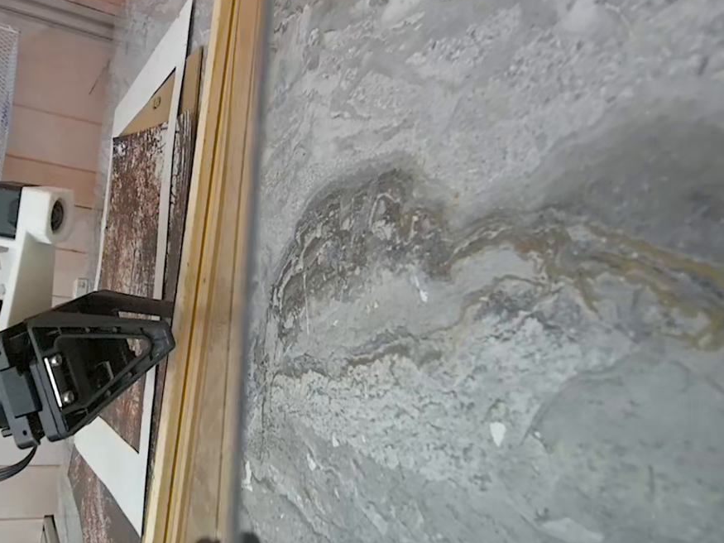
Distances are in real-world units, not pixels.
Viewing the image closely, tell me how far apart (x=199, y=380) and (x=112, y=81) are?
561 millimetres

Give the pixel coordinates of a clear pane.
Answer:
(251, 194)

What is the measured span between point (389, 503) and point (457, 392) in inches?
1.89

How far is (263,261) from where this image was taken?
0.289 meters

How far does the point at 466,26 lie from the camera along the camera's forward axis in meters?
0.194

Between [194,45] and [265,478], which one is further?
[194,45]

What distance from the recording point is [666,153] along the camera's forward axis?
0.143m

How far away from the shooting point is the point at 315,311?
245mm

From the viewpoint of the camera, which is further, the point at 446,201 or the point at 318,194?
the point at 318,194

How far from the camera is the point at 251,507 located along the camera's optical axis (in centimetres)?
27.2

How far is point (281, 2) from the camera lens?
0.305 meters

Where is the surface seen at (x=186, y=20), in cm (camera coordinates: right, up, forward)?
(-15.0, 20.1, 44.5)

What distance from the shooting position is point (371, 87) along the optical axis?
23.0 centimetres

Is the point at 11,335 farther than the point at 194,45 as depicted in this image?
No

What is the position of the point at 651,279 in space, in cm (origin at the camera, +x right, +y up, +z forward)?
(6.1, -0.1, 14.3)

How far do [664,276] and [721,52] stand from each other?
0.147ft

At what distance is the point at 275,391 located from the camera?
0.872 feet

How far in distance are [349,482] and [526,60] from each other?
0.481ft
